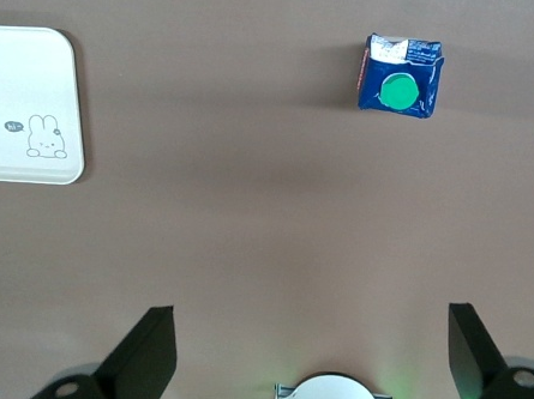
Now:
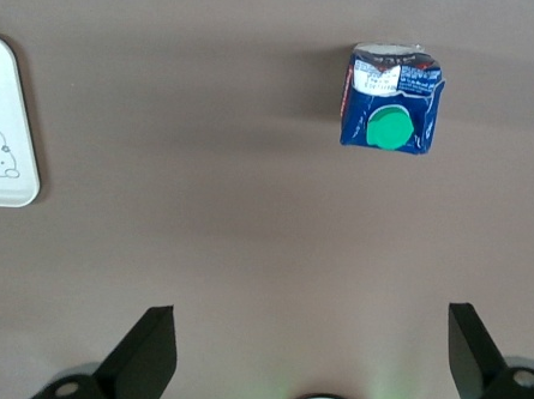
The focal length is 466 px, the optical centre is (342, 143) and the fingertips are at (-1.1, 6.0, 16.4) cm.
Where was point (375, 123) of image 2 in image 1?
[388, 85]
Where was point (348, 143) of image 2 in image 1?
[365, 106]
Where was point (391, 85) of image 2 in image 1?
[401, 56]
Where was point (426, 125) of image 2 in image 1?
[429, 93]
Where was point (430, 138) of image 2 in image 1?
[432, 105]
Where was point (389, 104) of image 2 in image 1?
[399, 72]
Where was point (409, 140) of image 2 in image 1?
[415, 104]
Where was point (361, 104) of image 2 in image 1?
[377, 71]
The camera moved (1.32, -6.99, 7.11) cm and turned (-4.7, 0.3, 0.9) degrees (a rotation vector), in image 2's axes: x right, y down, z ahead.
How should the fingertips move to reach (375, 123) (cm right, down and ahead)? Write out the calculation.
Match in image 1: (388, 85)
Lens distortion: small
Corrected for the turn = (388, 85) rotated by (4.7, -0.3, -0.9) degrees = (385, 45)
Parallax in y = 45 − 123 = -78 px
Pixels from centre = 45 − 143 = -98 px
Depth = (focal length × move down − pixels from centre × move ahead) / parallax = (466 × (-6.99) − (-98) × 7.11) / (-78) = (-3257.34 − (-696.78)) / (-78) = -2560.56 / (-78) = 32.8 cm
Right of the camera = (x − centre x) × depth / focal length = (375 − 342) × 32.8 / 466 = 2.3 cm
Down from the camera = (y − centre y) × depth / focal length = (123 − 143) × 32.8 / 466 = -1.4 cm
Offset = (right, down, depth) − fingertips = (2.3, -1.4, 32.8) − (-1.1, 6.0, 16.4) = (3.4, -7.4, 16.4) cm
Between the fingers? no
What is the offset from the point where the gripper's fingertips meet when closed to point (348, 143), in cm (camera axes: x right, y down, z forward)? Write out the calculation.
Match in image 1: (365, 106)
Lens distortion: small
Corrected for the turn = (365, 106) rotated by (4.7, -0.3, -0.9) degrees = (362, 67)
Parallax in y = 67 − 143 = -76 px
Pixels from centre = 67 − 143 = -76 px
Depth = (focal length × move down − pixels from centre × move ahead) / parallax = (466 × (-6.99) − (-76) × 7.11) / (-76) = (-3257.34 − (-540.36)) / (-76) = -2716.98 / (-76) = 35.7 cm
Right of the camera = (x − centre x) × depth / focal length = (348 − 342) × 35.7 / 466 = 0.5 cm
Down from the camera = (y − centre y) × depth / focal length = (143 − 143) × 35.7 / 466 = 0.0 cm
Offset = (right, down, depth) − fingertips = (0.5, 0.0, 35.7) − (-1.1, 6.0, 16.4) = (1.6, -6.0, 19.3) cm
Between the fingers? no
